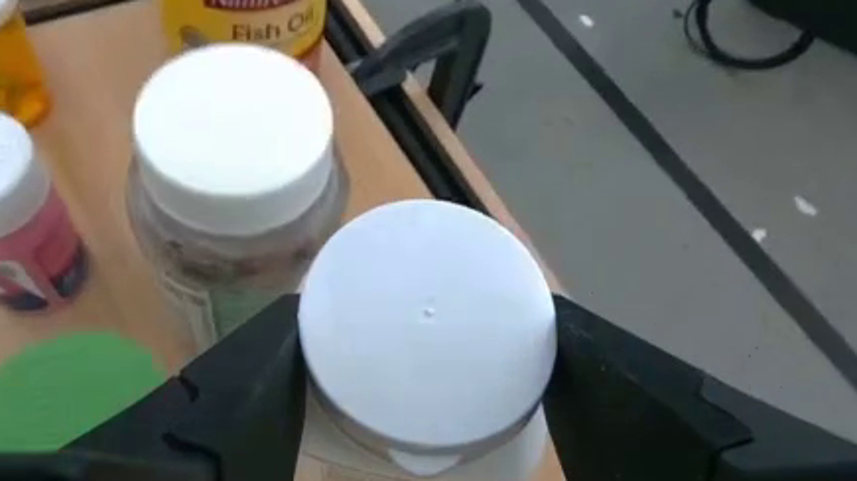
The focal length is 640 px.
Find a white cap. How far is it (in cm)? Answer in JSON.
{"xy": [235, 113], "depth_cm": 15.9}
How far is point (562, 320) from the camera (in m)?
0.10
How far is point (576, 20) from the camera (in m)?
1.76
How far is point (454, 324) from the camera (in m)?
0.09
